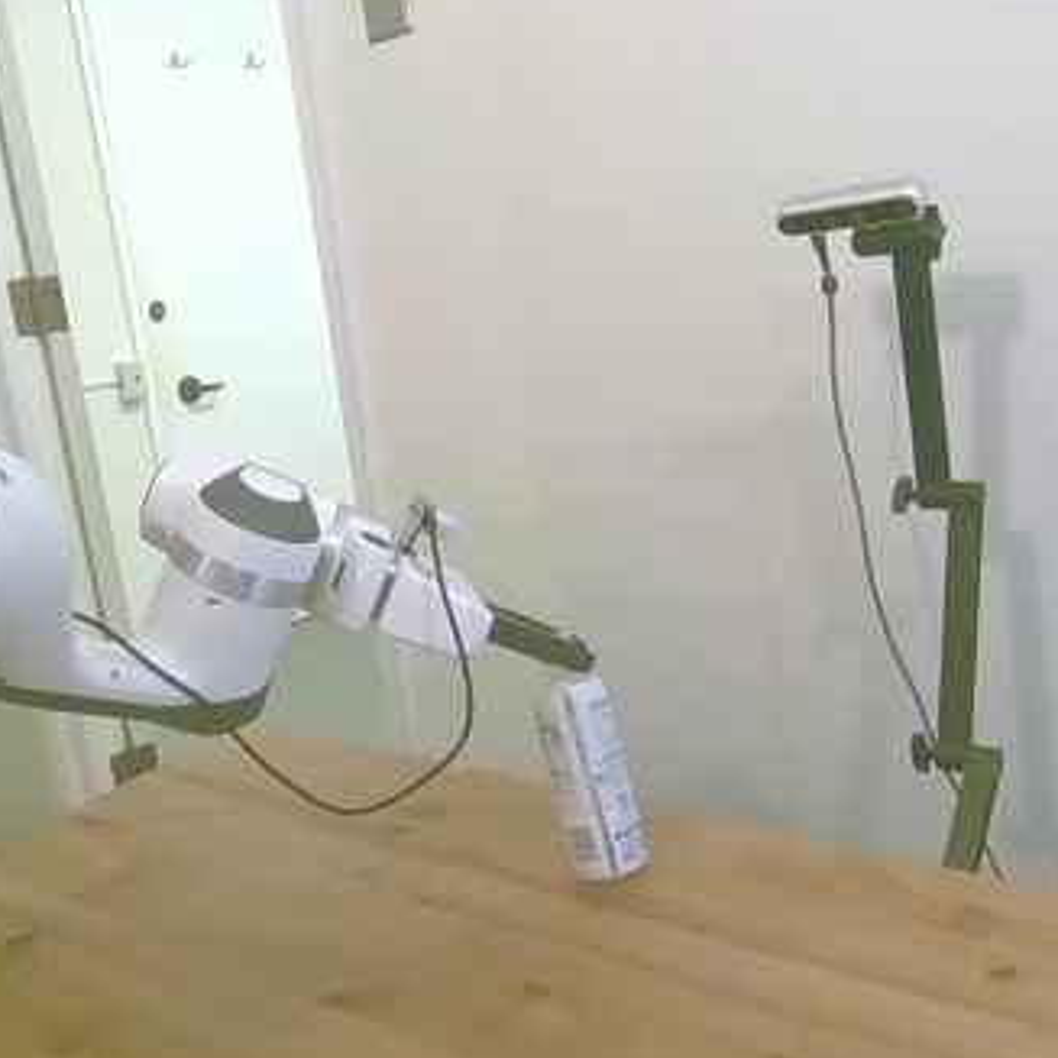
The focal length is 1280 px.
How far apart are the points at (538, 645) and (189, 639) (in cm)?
27.1
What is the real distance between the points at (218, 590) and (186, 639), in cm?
4.1
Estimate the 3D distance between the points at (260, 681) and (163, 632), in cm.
7.3
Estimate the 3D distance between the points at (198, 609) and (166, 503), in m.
0.100
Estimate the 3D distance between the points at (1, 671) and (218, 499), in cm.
18.8
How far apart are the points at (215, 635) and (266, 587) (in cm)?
4.7
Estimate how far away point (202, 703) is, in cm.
85.0
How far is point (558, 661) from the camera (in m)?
0.976
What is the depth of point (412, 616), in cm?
88.4
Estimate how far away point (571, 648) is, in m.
0.977
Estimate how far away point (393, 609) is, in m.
0.888
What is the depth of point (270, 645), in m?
0.859
